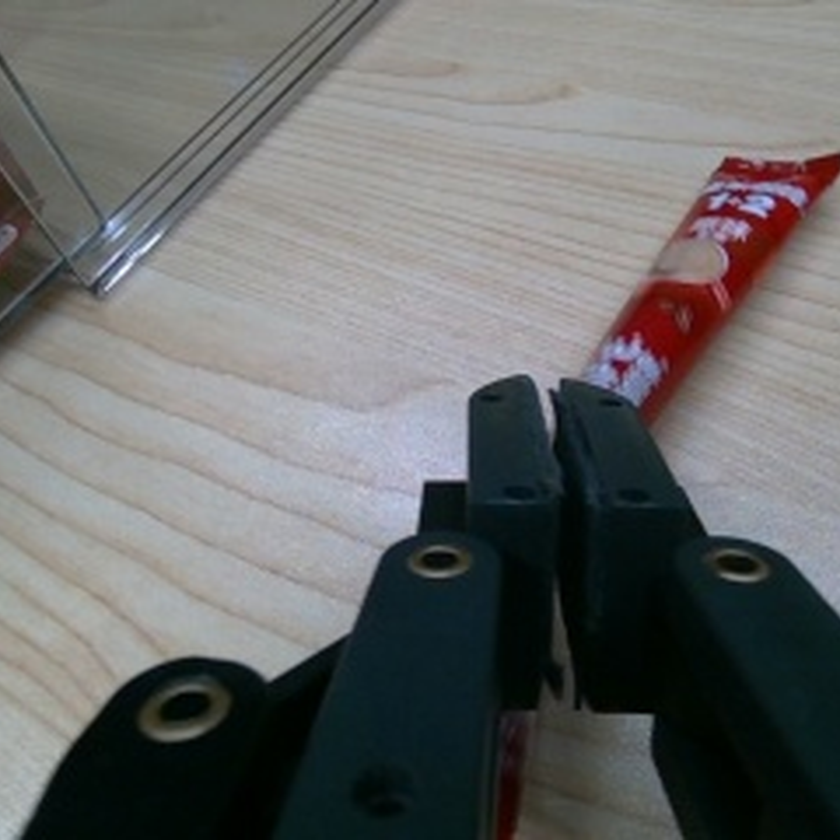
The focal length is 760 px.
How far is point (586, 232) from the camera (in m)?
0.166
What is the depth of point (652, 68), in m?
0.198
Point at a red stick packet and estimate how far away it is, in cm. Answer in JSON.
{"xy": [757, 197], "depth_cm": 15.1}
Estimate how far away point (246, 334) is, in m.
0.158
